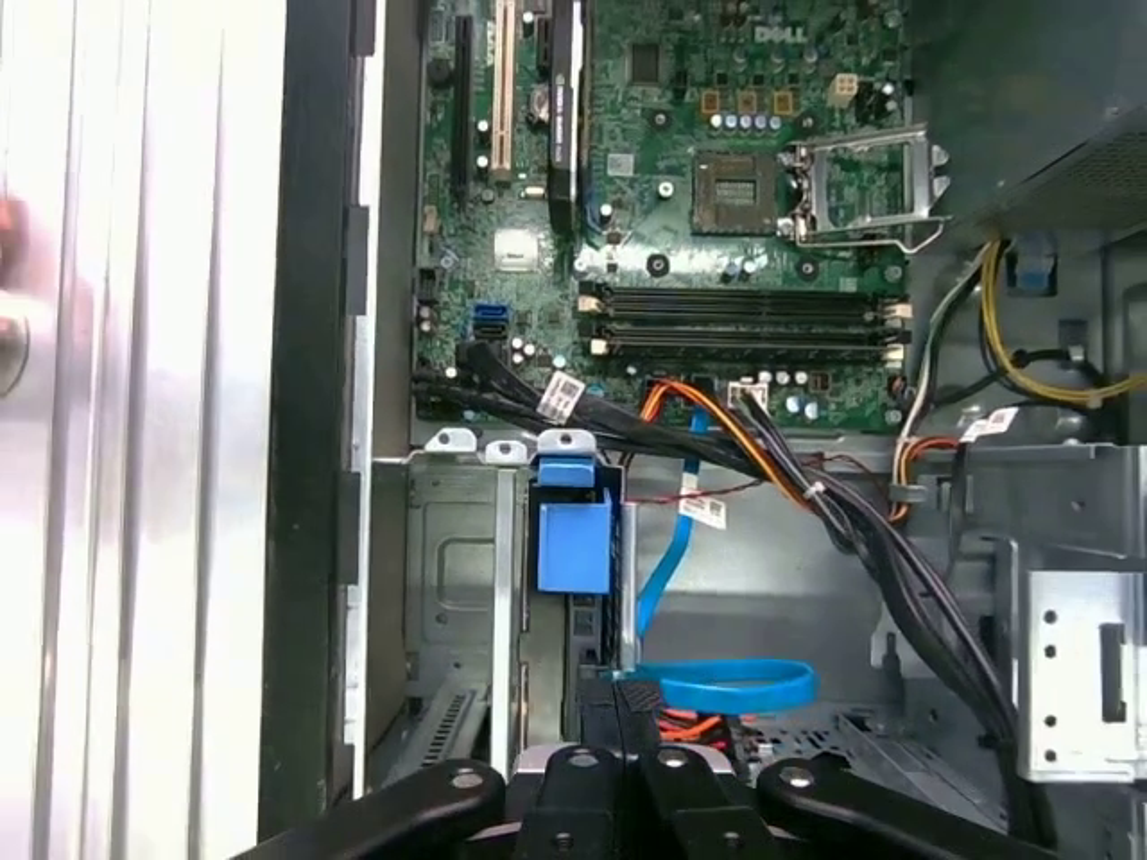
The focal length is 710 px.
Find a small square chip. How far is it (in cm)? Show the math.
Position in the image: (735, 183)
Opposite edges: (694, 192), (777, 195)
Size in pixels = √((777 - 694)² + (195 - 192)²) = 83 px
Real size ≈ 4.1 cm
Distance = focal length · real size / size in pixels = 710 · 4.1 / 83 = 35.1 cm
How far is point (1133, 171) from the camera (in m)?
0.264
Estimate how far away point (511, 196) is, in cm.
35.6
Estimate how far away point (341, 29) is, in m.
0.199
